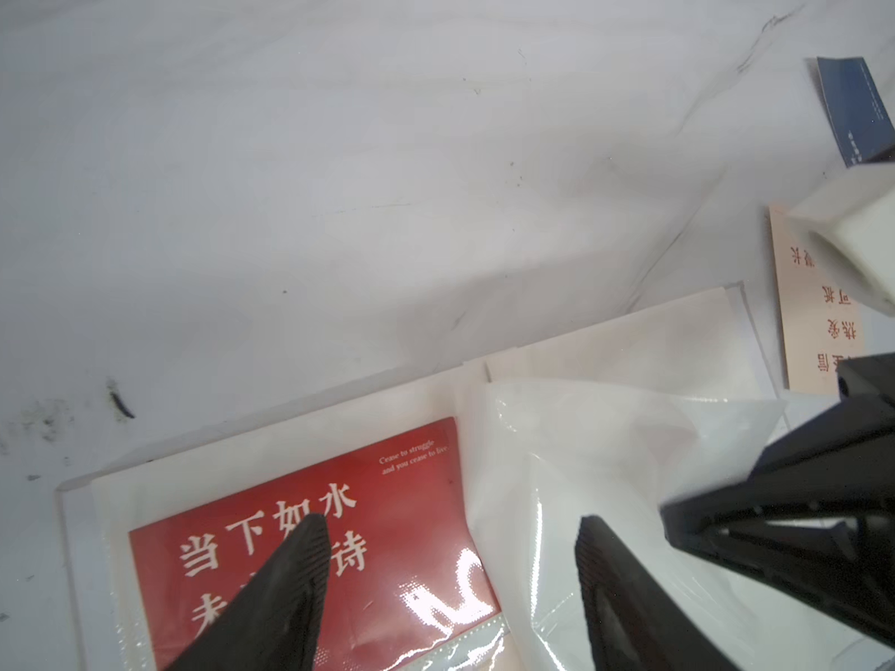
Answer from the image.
how much do we translate the arm in the plane normal to the approach direction to target the red card seen at x=410, y=595
2.5 cm left and 9.8 cm down, then it's aligned.
I need the approach-axis distance from the fingertips to the red card seen at x=410, y=595.
4.3 cm in the pointing direction.
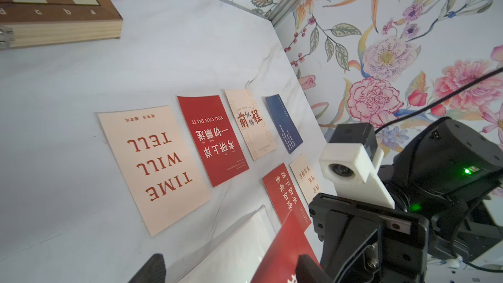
how much do we translate the arm in the plane normal to the approach direction to target the checkered wooden chessboard box seen at x=18, y=23
19.9 cm left and 11.7 cm up, then it's aligned.
I need the approach-axis distance from the fingertips to the red card seen at x=202, y=109.
25.9 cm in the pointing direction.
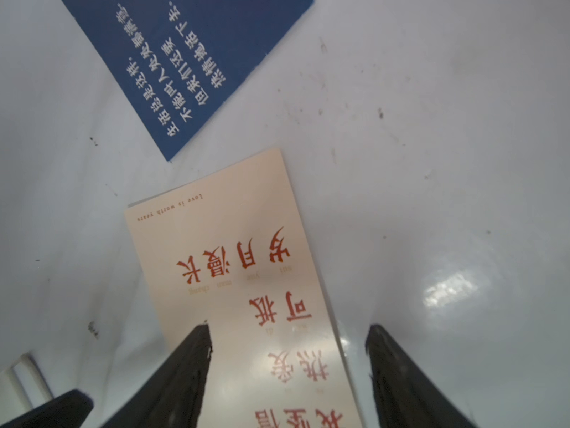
how much do we translate the arm in the plane normal to the approach direction to target the card seen at x=222, y=247
3.3 cm left and 1.8 cm up, then it's aligned.
I need the approach-axis distance from the fingertips to the card seen at x=222, y=247.
3.4 cm in the pointing direction.
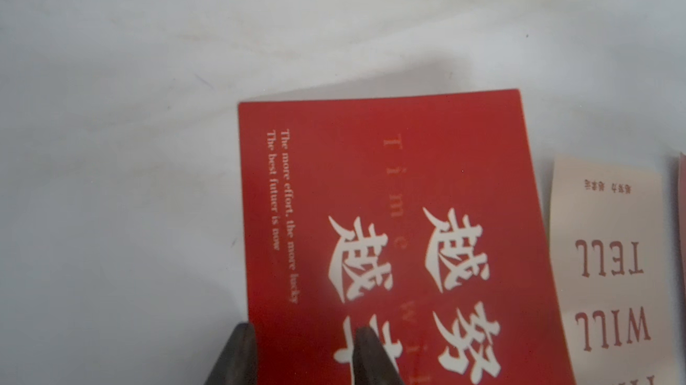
how much do we translate the arm in the plane normal to the approach direction to target the red card seen at x=397, y=237
2.5 cm right and 1.8 cm up, then it's aligned.
I need the approach-axis distance from the fingertips to the red card seen at x=397, y=237.
2.2 cm in the pointing direction.
